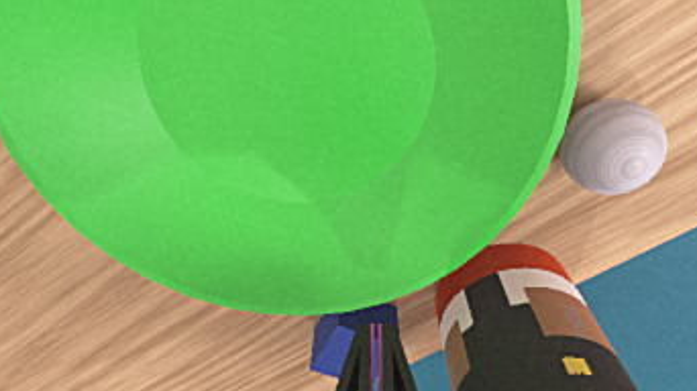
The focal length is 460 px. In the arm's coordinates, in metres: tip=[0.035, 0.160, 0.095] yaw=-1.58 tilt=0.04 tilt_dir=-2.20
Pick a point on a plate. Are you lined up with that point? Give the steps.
Plate: pixel (267, 1)
Spot straight below the gripper: (373, 283)
Gap right in the image: about -0.028 m
Gap up in the image: about 0.086 m
Image right, in the arm's axes = (cos(yaw), sin(yaw)) = (cos(-1.58), sin(-1.58)) = (-0.009, -1.000)
Image up, in the arm's axes = (-sin(yaw), cos(yaw)) = (1.000, -0.009)
Move = gap right * image right + gap up * image up = -0.028 * (-0.009, -1.000) + 0.086 * (1.000, -0.009) = (0.086, 0.027) m
Target = tip + move = (0.035, 0.160) + (0.086, 0.027) = (0.121, 0.187) m
Length of the move = sqrt(0.086^2 + 0.027^2) = 0.090 m
Lined up (within 0.02 m)? 0.090 >= 0.02, so no
